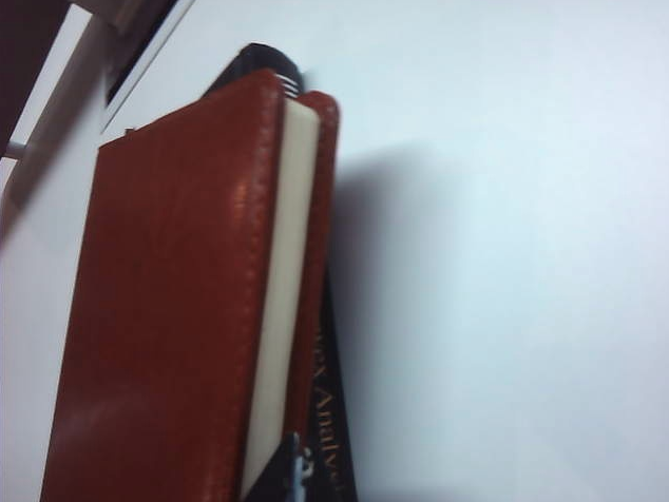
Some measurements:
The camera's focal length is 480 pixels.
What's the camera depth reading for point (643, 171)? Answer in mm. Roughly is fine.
The depth is 94 millimetres.
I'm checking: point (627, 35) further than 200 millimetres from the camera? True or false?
False.
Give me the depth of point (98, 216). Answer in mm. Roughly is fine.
Close to 187 millimetres.
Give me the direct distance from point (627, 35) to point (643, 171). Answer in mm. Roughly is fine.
It's about 30 millimetres.
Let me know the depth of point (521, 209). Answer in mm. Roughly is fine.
Close to 112 millimetres.
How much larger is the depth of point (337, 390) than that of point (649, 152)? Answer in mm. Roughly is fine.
Roughly 51 millimetres.
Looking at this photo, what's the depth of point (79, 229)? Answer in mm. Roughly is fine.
Approximately 384 millimetres.
